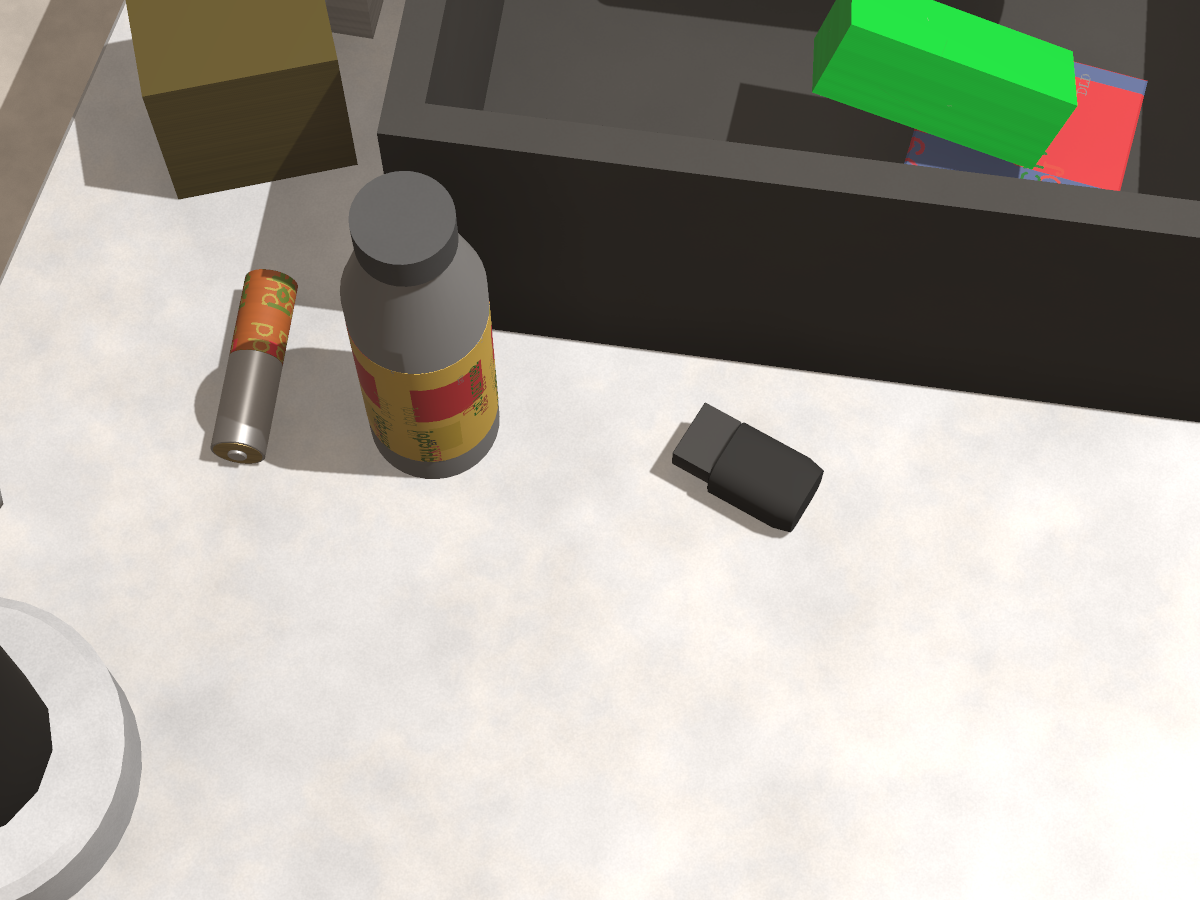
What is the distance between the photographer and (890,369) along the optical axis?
0.710 meters

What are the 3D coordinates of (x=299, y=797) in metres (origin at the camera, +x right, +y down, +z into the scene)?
(-0.095, 0.109, 0.660)

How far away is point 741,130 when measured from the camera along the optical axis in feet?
2.475

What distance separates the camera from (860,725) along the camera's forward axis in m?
0.670

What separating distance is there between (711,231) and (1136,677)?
201 mm

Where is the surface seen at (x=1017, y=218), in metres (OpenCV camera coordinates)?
(0.121, -0.067, 0.609)

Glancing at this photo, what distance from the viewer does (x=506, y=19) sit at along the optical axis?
0.773m

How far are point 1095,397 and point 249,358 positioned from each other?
284 mm

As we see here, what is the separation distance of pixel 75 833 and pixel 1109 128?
0.413 metres

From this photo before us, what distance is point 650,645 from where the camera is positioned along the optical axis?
0.680 metres

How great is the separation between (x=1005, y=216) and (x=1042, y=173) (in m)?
0.116

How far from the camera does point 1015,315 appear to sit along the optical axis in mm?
663

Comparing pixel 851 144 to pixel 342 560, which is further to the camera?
pixel 851 144

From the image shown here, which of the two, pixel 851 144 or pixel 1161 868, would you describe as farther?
pixel 851 144

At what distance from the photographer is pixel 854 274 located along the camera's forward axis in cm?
65.3

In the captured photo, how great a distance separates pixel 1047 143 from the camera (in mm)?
698

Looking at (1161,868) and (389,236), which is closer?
(389,236)
